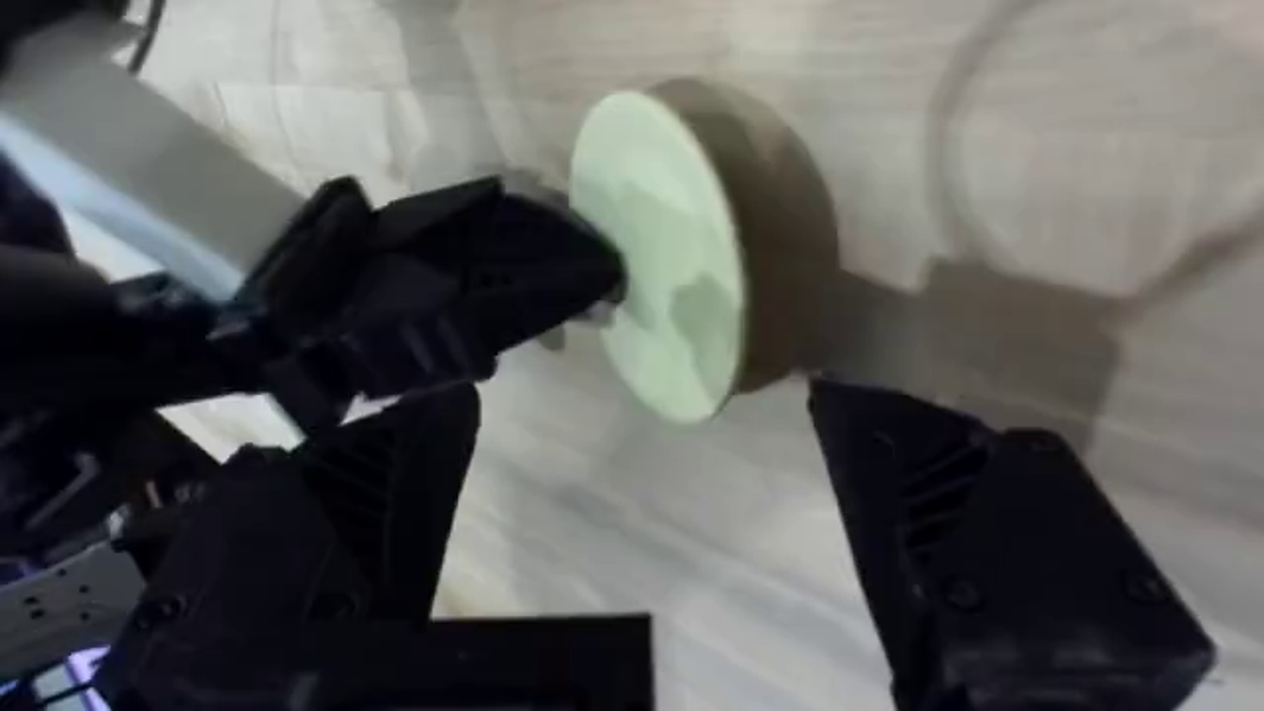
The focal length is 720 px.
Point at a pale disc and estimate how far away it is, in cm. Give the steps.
Pixel: (646, 188)
Edge pixels: (626, 94), (700, 419)
Apparent size = √((700 − 626)² + (419 − 94)²) = 333 px
Real size ≈ 11.4 cm
Distance from the camera = focal length × real size ÷ apparent size = 720 × 11.4 ÷ 333 = 24.6 cm
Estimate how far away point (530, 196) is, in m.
0.316
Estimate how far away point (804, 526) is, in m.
0.274
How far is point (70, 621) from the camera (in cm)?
47.0
